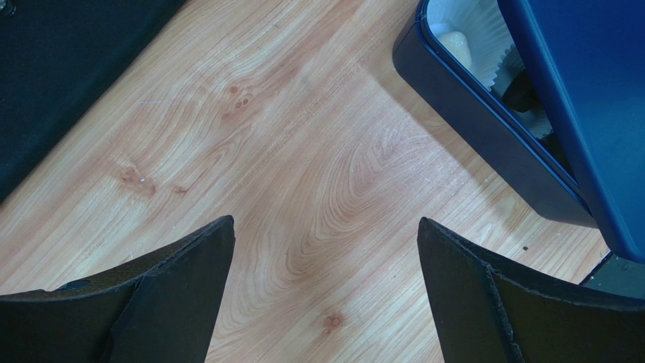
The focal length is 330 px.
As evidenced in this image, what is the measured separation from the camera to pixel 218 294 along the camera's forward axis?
0.13 meters

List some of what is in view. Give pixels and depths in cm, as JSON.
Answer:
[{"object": "dark blue box", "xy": [485, 139], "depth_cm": 21.3}, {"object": "white paper cup", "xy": [488, 23], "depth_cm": 21.3}]

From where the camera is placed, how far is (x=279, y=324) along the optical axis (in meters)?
0.23

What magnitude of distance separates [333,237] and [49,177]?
198mm

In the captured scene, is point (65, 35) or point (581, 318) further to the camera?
point (65, 35)

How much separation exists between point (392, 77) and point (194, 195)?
0.528ft

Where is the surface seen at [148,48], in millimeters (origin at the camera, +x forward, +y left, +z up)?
(221, 121, 93)

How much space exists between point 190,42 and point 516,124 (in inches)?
8.36

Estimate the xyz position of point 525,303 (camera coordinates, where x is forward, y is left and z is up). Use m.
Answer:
(0.068, -0.042, -0.025)

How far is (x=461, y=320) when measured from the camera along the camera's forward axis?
0.326ft

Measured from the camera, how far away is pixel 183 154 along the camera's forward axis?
0.736ft

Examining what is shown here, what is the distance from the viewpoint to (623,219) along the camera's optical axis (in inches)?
6.78

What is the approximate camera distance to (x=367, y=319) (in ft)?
0.77

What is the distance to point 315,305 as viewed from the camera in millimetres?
233

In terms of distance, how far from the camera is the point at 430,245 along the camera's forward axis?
13.0 cm

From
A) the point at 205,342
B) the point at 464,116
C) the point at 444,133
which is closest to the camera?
the point at 205,342

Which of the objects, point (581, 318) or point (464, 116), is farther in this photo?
point (464, 116)

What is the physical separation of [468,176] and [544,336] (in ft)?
0.61
